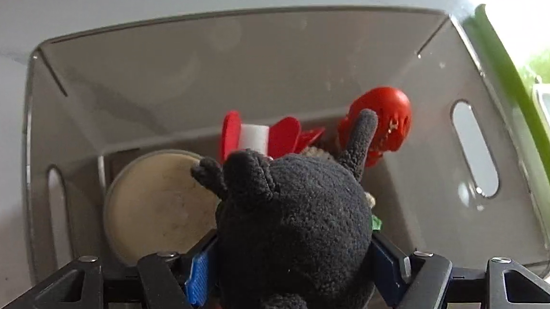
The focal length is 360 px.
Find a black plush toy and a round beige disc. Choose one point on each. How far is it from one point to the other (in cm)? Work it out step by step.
Black plush toy: at (293, 227), depth ≈ 11.1 cm
Round beige disc: at (154, 204), depth ≈ 24.0 cm
Difference across the image ≈ 10.0 cm
Depth difference = 24.0 − 11.1 = 12.9 cm
Distance = √(difference across the image² + depth difference²) = √(10.0² + 12.9²) = 16.3 cm
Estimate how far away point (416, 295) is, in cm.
8.0
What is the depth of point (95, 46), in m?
0.178
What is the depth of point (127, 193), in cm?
24.0
